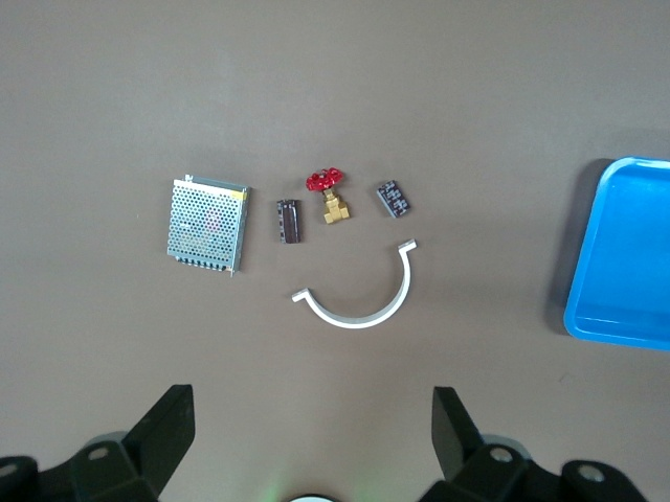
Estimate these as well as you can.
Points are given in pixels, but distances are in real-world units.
The distance from the spot at pixel (333, 250) to the spot at pixel (635, 382) is 52.1cm.
The photo places the spot at pixel (333, 250) at a depth of 61.2cm.
In the real scene, the spot at pixel (337, 405) and the spot at pixel (299, 365) are separated by 9.3cm, point to point.
Relative to the camera, the spot at pixel (561, 55) sits at a depth of 53.9cm.
Between the spot at pixel (653, 166) and the spot at pixel (635, 382), the object deeper in the scene is the spot at pixel (635, 382).
